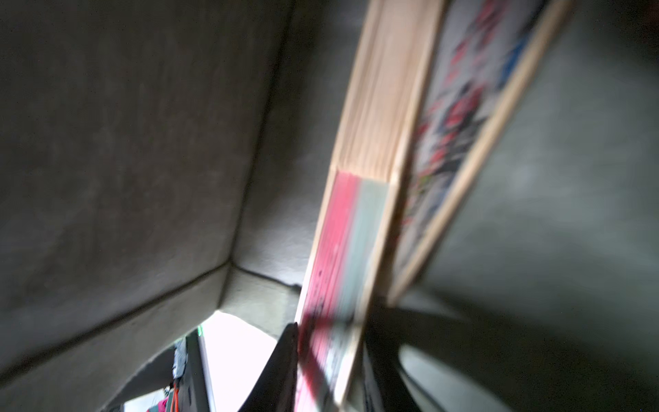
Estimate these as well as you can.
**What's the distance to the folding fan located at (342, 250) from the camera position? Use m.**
It's roughly 0.085 meters from the lens.

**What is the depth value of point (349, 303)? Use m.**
About 0.083 meters from the camera.

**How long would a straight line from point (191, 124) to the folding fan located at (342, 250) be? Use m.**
Just about 0.062 meters.

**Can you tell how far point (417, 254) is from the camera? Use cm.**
I'd estimate 7.7 centimeters.

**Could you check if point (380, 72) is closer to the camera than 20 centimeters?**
yes

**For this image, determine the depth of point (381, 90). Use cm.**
7.8 centimeters, roughly.

